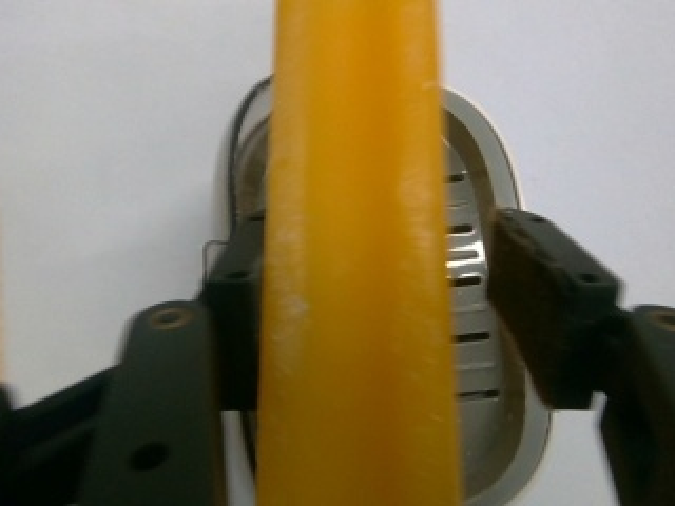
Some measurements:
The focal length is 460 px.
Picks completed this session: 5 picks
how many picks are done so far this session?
5 picks
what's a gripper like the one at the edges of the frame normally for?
Grasping and holding objects
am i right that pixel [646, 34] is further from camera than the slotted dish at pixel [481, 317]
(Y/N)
Y
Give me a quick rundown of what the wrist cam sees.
A long orange-yellow bar runs down the middle of the view, between dark gripper fingers on either side. Behind it is a rounded metallic dish with slots in its base, resting on a plain pale surface.
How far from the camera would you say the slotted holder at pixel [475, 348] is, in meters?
0.120 metres
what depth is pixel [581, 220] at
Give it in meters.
0.182 metres
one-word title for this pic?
Gripping
